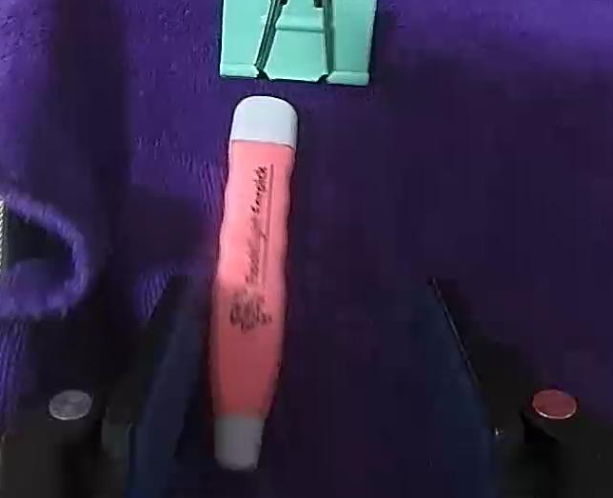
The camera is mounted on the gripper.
Depth check: is pixel 57,43 in front of the mint binder clip at pixel 299,32 from the camera's point of view? -> Yes
Can you tell how far the purple towel at pixel 559,169 is from the camera? -> Around 15.8 cm
what depth is pixel 496,263 at -> Around 14.7 cm
